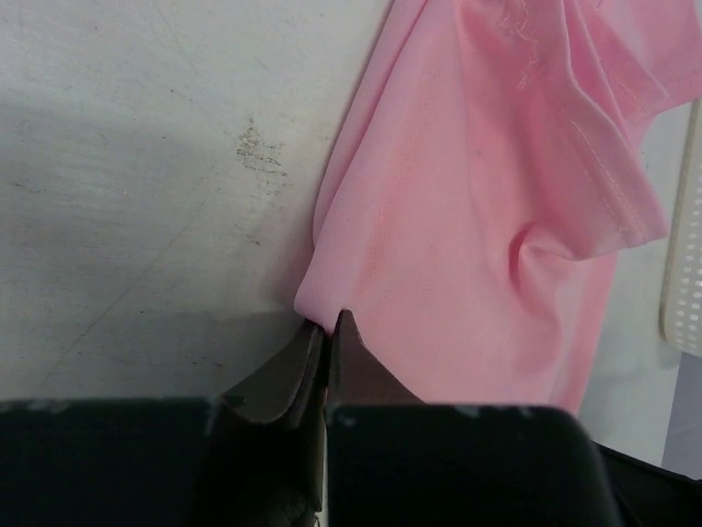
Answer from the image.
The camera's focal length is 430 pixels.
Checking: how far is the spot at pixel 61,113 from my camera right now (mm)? About 97 mm
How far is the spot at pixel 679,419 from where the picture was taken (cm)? About 57.9 cm
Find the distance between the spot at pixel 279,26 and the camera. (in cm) About 12.8 cm
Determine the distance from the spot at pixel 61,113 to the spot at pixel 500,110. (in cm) About 16.6 cm
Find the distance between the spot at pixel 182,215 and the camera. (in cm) About 11.8 cm
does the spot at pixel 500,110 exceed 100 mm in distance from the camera Yes
